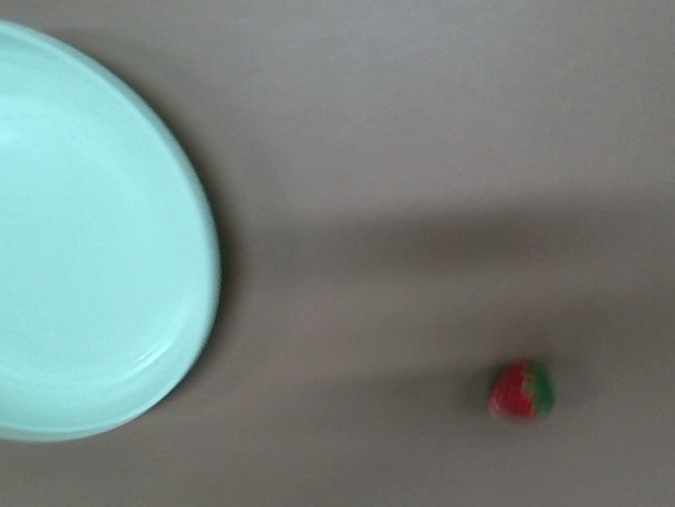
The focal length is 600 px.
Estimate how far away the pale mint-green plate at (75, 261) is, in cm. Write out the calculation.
Physical size: about 19.0 cm
Edges: (74, 437), (75, 51)
Size in the image = sqrt((75 - 74)^2 + (437 - 51)^2) = 386 px
Depth = focal length * physical size / size in the image = 600 * 19.0 / 386 = 29.5 cm
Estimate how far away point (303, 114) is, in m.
0.280
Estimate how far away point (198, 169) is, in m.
0.288
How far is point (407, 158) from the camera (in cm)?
28.7
